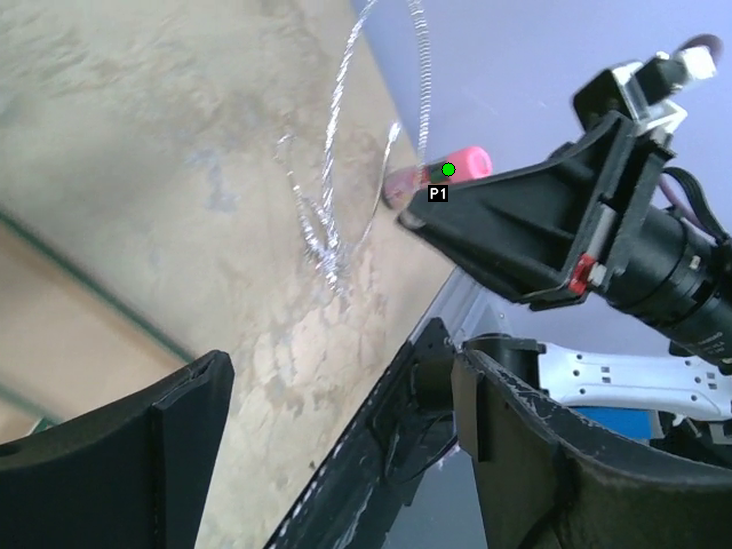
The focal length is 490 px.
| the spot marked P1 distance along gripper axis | 38.3 cm |
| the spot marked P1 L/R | Right |
